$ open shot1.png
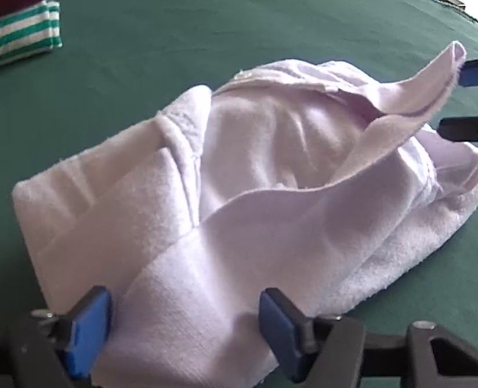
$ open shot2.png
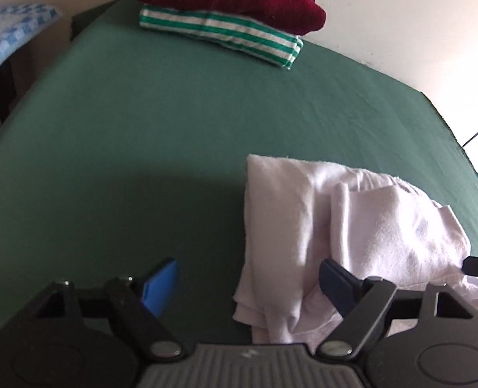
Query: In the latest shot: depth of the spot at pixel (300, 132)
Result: 0.336m.
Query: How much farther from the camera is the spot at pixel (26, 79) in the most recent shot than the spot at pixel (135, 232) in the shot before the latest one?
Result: 0.380m.
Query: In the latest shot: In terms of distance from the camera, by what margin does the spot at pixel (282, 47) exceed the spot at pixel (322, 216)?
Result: 0.225m.
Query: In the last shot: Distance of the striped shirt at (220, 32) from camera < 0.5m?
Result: Yes.
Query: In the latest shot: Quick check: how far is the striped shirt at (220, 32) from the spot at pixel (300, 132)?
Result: 0.195m.
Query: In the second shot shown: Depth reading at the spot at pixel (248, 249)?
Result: 0.195m.
